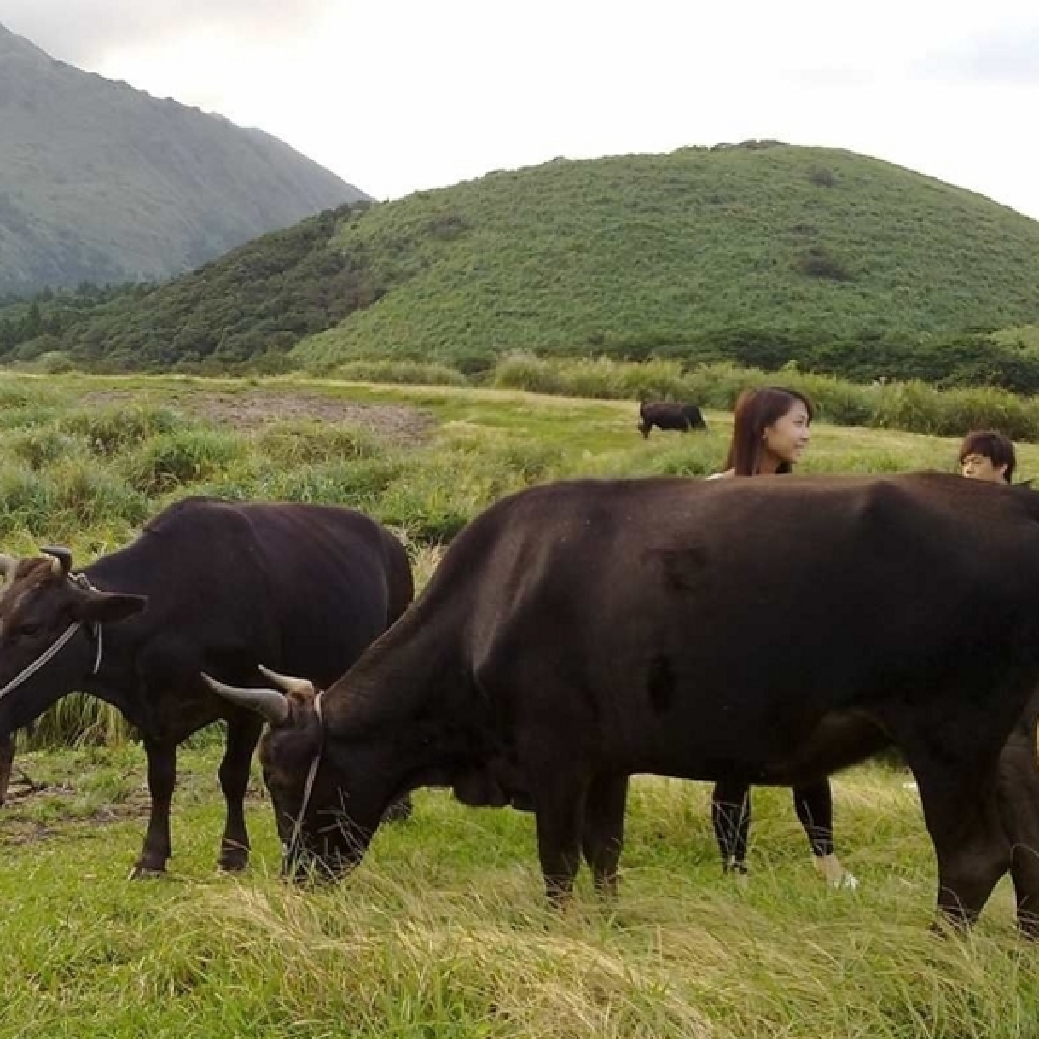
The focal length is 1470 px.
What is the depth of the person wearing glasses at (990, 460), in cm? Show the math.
Edges: (957, 457), (1016, 457)
Real span ~ 29.9 cm
Span in the image = 1016 - 957 = 59 px
Depth = focal length * real span / span in the image = 1470 * 29.9 / 59 = 745.0 cm
